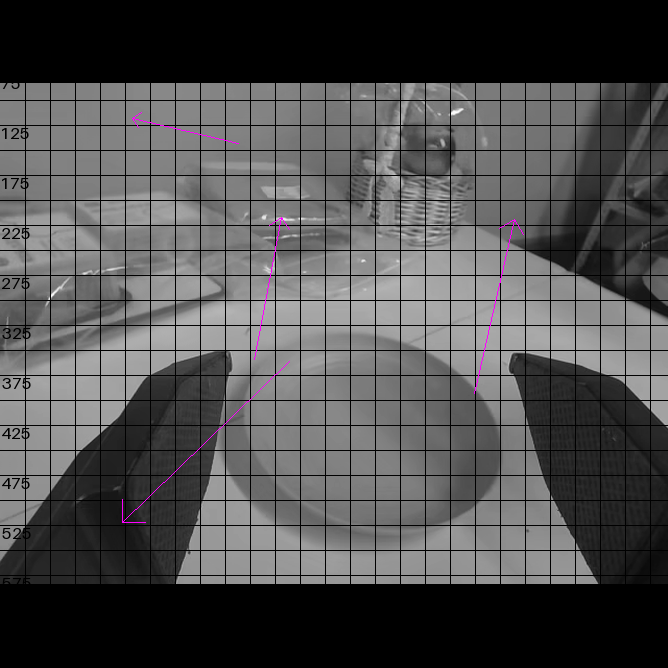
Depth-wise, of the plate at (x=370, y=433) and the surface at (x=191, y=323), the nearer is the plate at (x=370, y=433).
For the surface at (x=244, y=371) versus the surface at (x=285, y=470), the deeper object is the surface at (x=244, y=371).
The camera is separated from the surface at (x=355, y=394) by 34.2 centimetres.
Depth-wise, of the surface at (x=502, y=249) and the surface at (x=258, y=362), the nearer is the surface at (x=258, y=362).
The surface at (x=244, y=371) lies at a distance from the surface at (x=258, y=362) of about 1.8 centimetres.
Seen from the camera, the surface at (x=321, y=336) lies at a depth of 37.0 centimetres.
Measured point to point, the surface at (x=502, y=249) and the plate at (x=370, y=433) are 51.2 centimetres apart.
